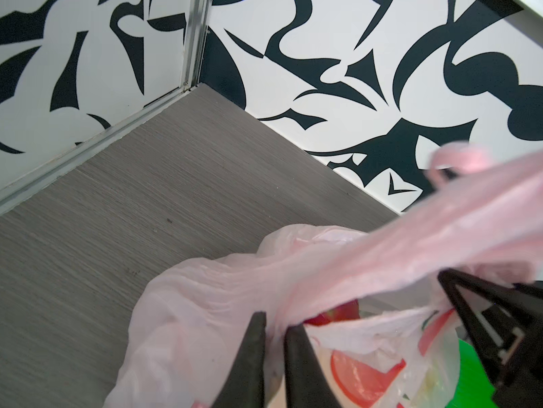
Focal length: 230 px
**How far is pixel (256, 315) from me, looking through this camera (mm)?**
90 mm

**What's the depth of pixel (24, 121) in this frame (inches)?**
12.0 in

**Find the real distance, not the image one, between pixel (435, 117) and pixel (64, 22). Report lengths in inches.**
25.3 in

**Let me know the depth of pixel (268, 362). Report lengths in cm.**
8.4 cm

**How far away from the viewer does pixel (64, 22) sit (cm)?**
28.2 cm

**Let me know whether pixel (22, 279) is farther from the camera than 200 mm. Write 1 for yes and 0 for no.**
1

